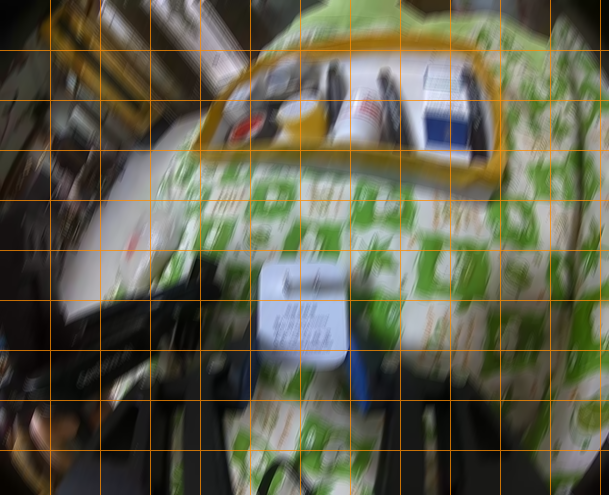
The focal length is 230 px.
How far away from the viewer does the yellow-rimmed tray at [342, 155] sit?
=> 140 millimetres
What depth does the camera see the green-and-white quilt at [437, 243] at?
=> 120 millimetres
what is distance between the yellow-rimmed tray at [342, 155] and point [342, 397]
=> 145 millimetres
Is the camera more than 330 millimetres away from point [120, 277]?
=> no
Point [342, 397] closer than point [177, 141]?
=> yes
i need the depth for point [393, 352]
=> 108 millimetres
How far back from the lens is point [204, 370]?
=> 71 millimetres
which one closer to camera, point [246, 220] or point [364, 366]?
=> point [364, 366]
